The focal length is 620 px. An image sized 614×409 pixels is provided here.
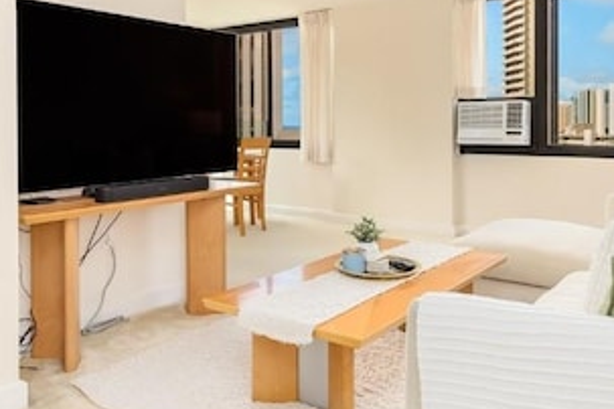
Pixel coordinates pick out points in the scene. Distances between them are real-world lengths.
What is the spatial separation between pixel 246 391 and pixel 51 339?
1010mm

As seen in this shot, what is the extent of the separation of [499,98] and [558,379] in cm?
434

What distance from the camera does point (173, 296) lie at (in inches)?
149

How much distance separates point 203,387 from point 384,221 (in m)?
3.84

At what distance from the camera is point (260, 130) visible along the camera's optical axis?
25.1 ft

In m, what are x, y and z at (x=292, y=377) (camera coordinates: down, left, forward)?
(0.64, 0.05, 2.47)

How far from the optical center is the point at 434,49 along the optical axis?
223 inches

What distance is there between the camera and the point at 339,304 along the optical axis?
234cm

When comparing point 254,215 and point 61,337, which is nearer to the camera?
point 61,337

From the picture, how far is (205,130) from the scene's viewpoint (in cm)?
346

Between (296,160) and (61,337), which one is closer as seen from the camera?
(61,337)

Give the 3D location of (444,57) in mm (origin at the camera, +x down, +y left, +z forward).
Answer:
(-1384, -1298, 5610)

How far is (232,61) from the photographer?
354 centimetres

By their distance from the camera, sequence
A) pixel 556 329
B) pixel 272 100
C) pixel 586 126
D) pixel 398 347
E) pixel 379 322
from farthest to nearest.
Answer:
pixel 272 100, pixel 586 126, pixel 398 347, pixel 379 322, pixel 556 329

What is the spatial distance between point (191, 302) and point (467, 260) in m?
1.57

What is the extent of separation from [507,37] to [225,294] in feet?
13.4

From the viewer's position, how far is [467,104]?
217 inches

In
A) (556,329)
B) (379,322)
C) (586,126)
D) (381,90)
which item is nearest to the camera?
(556,329)

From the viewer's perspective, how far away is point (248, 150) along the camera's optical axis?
647cm

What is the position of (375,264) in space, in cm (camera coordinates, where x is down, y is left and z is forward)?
(25, -31, 278)

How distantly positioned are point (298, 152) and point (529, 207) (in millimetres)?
2683

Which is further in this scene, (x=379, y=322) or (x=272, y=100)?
(x=272, y=100)

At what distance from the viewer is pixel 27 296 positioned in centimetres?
305
